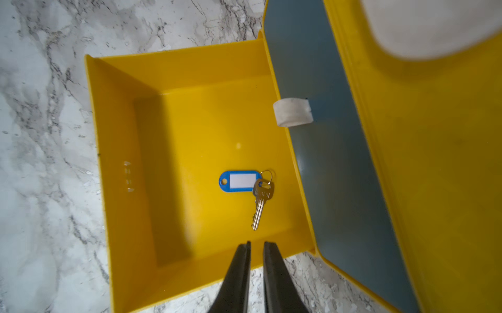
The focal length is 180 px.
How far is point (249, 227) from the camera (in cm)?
19.4
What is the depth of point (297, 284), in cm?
19.5
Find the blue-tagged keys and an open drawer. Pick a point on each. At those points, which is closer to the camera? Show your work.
Blue-tagged keys: pixel (244, 186), depth: about 19.9 cm
Open drawer: pixel (114, 136), depth: about 14.1 cm
Compare the depths: 14.1 < 19.9
Closer: open drawer
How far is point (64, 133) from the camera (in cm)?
18.1
